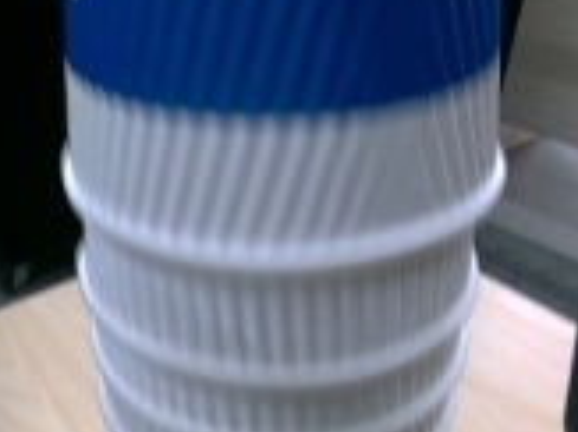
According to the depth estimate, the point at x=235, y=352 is 126 millimeters from the camera.
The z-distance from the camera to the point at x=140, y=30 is 110 millimeters.
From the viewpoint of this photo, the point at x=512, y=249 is 1869 millimeters away.
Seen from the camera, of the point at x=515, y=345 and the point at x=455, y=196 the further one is the point at x=515, y=345.
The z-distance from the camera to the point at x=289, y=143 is 111 millimeters.
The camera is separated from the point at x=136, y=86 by 113 millimeters.
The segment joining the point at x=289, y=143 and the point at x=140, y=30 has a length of 27 millimeters.
